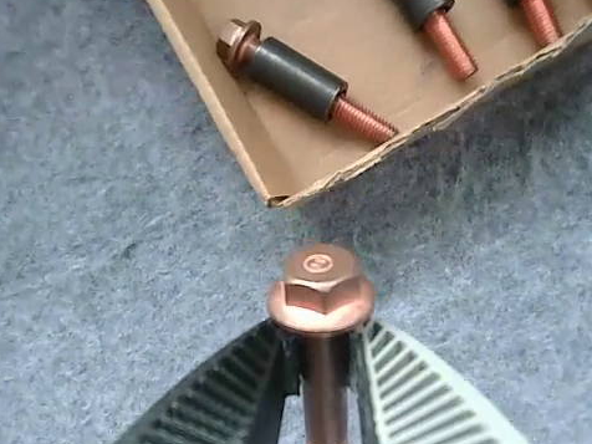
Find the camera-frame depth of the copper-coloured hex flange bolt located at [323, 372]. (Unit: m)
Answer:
0.121 m
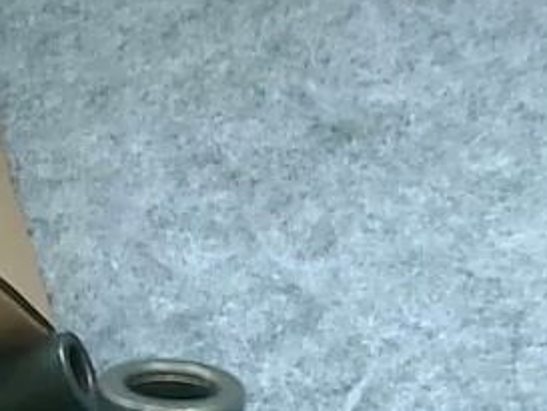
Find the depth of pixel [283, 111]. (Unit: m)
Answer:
0.222 m
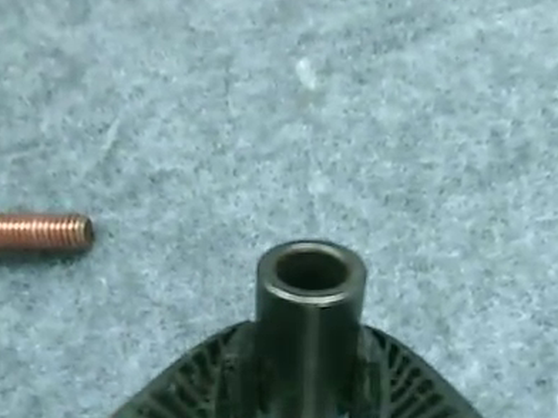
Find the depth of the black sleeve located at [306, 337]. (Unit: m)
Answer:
0.101 m
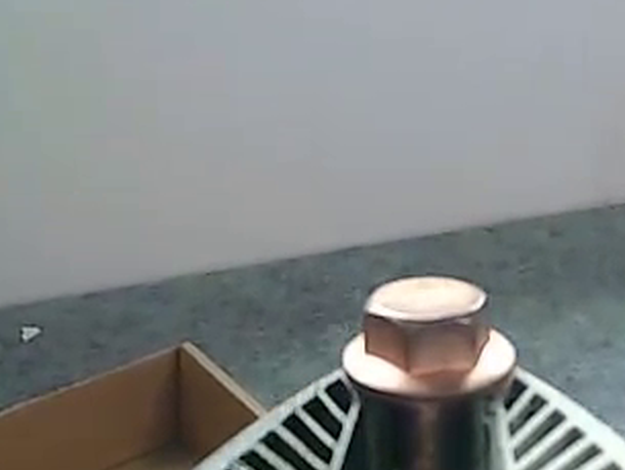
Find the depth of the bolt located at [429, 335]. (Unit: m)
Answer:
0.115 m
